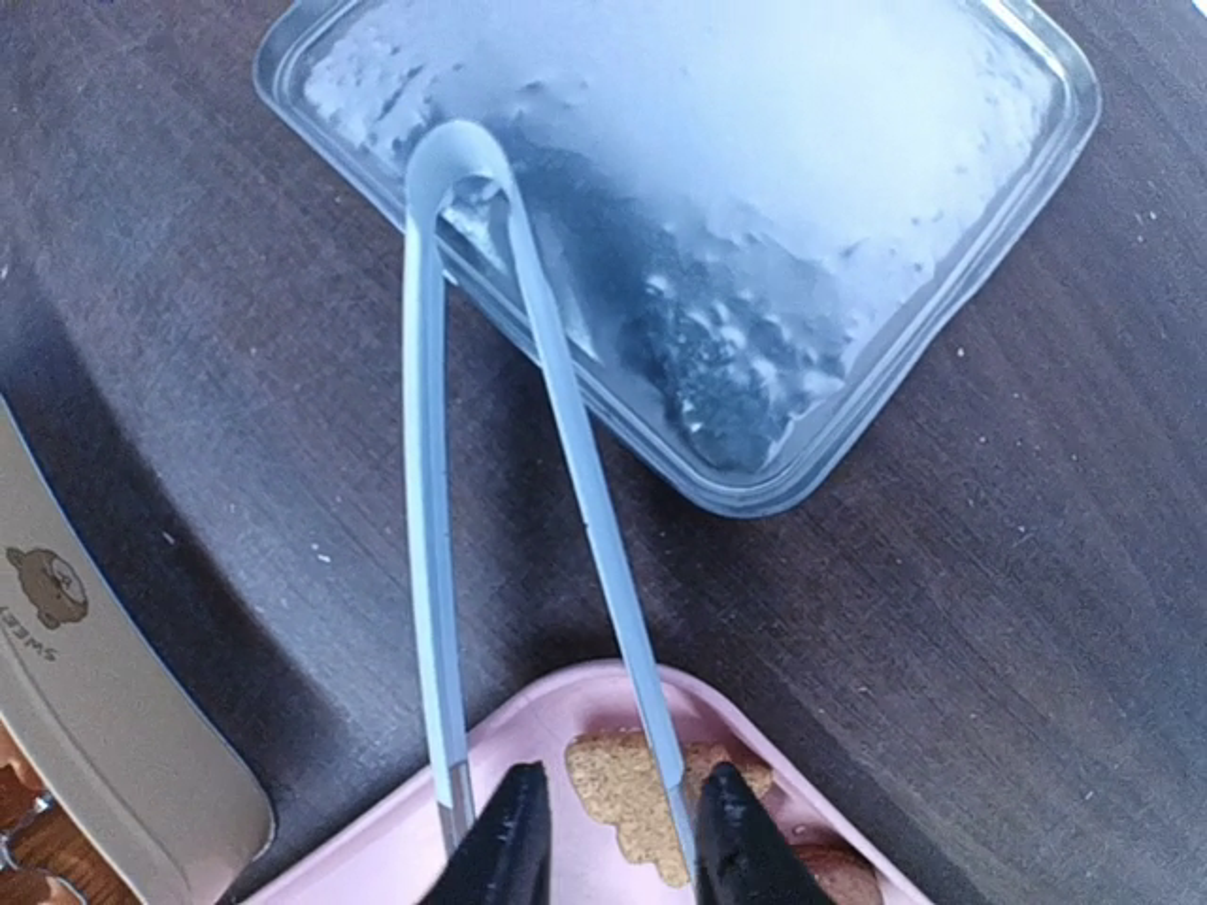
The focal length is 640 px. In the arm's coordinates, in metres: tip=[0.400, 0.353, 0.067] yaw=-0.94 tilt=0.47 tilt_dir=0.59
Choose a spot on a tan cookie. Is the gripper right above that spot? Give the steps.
Tan cookie: at (604, 781)
Where the gripper would land: (619, 705)
Error right in the image ≈ -0.004 m
Error up in the image ≈ -0.018 m
Image right, in the arm's axes = (cos(yaw), sin(yaw)) = (cos(-0.94), sin(-0.94)) = (0.590, -0.808)
Image up, in the arm's axes = (-sin(yaw), cos(yaw)) = (0.808, 0.590)
Move = error right × image right + error up × image up = -0.004 × (0.590, -0.808) + (-0.018) × (0.808, 0.590) = (-0.017, -0.007) m
New position = tip + move = (0.400, 0.353) + (-0.017, -0.007) = (0.383, 0.346) m
Length of the move = √((-0.017)² + (-0.007)²) = 0.018 m
Lined up (within 0.02 m)? 0.018 < 0.02, so yes
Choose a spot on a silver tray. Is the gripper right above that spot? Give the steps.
Silver tray: at (755, 170)
Where the gripper would land: (619, 705)
Error right in the image ≈ 0.035 m
Error up in the image ≈ 0.124 m
Image right, in the arm's axes = (cos(yaw), sin(yaw)) = (cos(-0.94), sin(-0.94)) = (0.590, -0.808)
Image up, in the arm's axes = (-sin(yaw), cos(yaw)) = (0.808, 0.590)
Move = error right × image right + error up × image up = 0.035 × (0.590, -0.808) + 0.124 × (0.808, 0.590) = (0.121, 0.045) m
New position = tip + move = (0.400, 0.353) + (0.121, 0.045) = (0.521, 0.398) m
Length of the move = √(0.121² + 0.045²) = 0.129 m
Lined up (within 0.02 m)? 0.129 ≥ 0.02, so no
